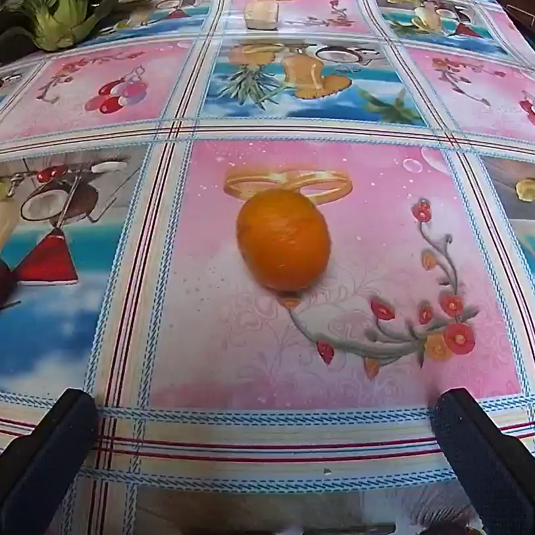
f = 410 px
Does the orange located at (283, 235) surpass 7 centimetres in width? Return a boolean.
false

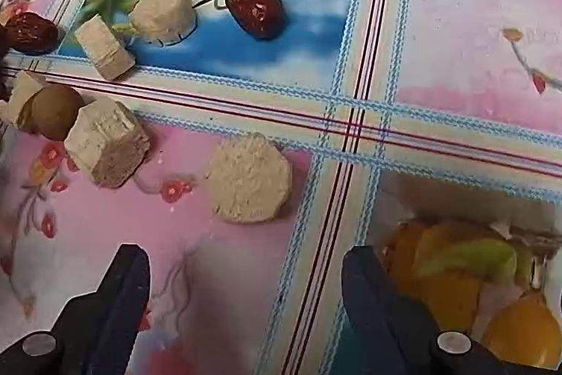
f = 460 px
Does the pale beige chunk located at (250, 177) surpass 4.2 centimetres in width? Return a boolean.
false

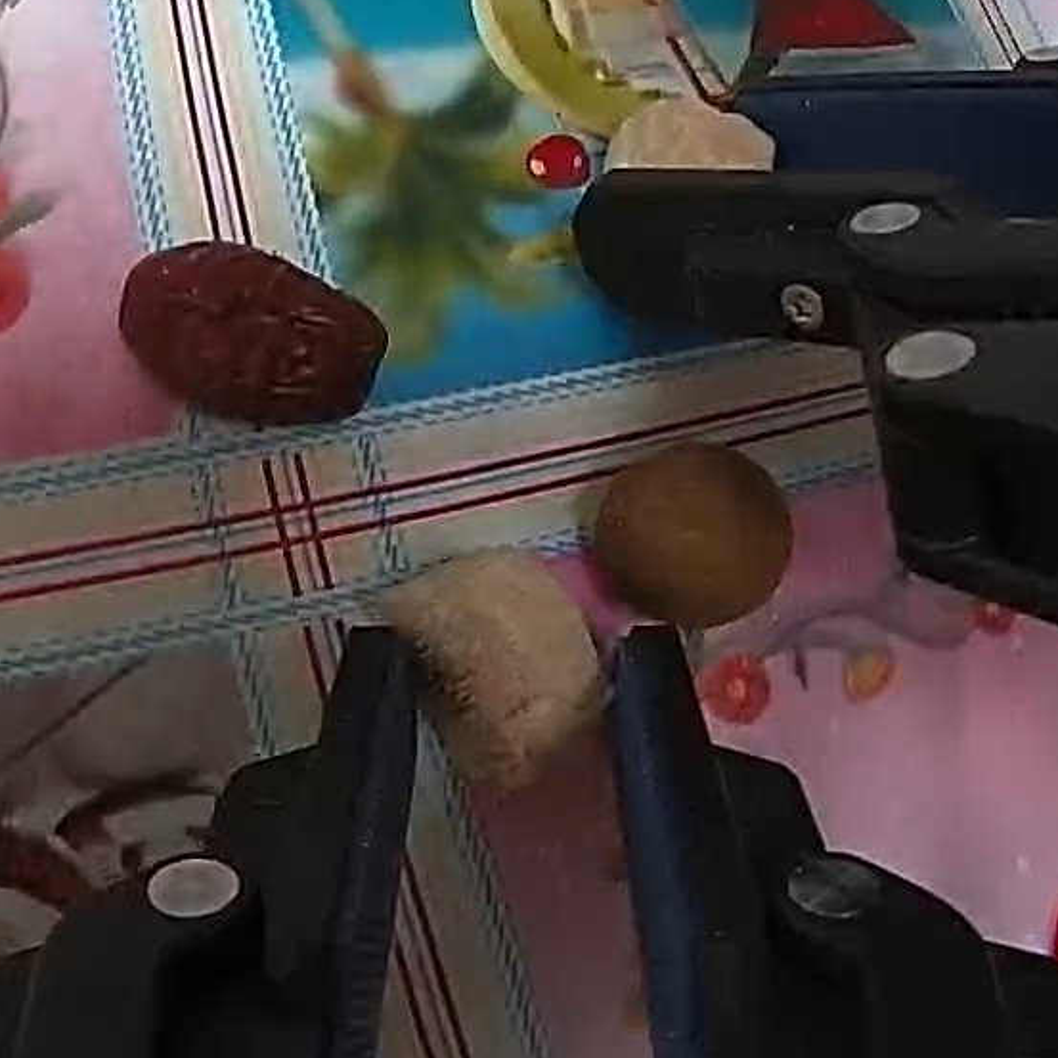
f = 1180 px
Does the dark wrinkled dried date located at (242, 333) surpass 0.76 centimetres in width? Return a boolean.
true

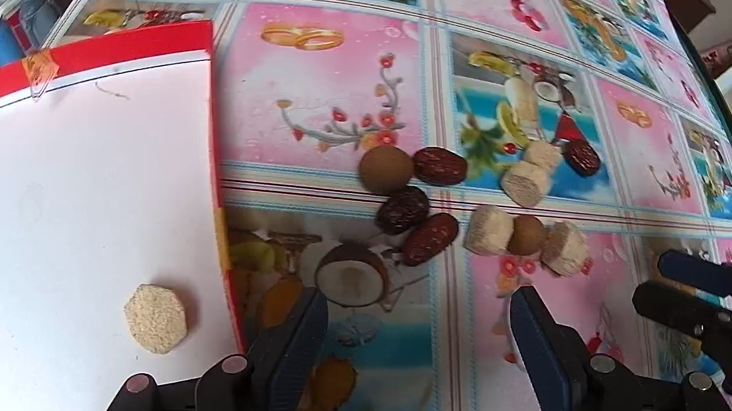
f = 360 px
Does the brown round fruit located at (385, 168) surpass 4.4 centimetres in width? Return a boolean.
false

